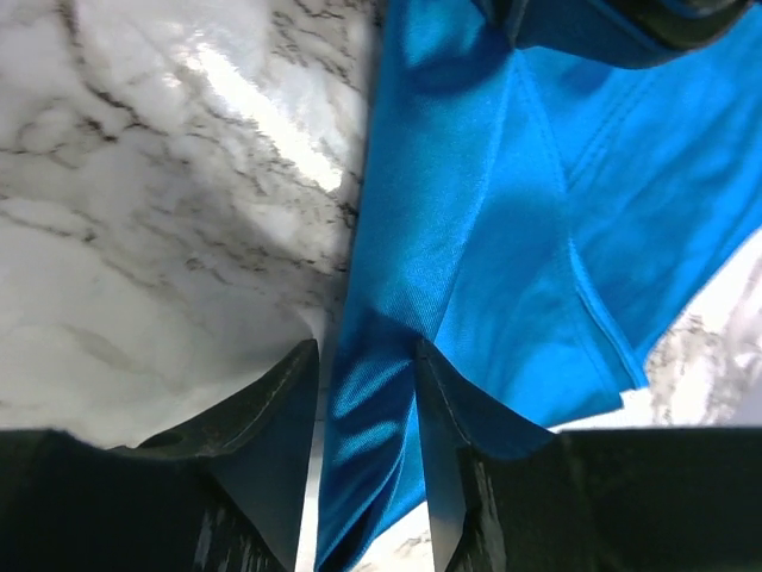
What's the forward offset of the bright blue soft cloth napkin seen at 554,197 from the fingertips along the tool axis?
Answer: 5.7 centimeters
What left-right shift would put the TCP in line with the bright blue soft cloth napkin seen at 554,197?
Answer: 7.0 centimeters to the right
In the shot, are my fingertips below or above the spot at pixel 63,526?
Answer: above
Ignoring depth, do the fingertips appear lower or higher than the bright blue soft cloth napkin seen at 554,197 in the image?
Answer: lower
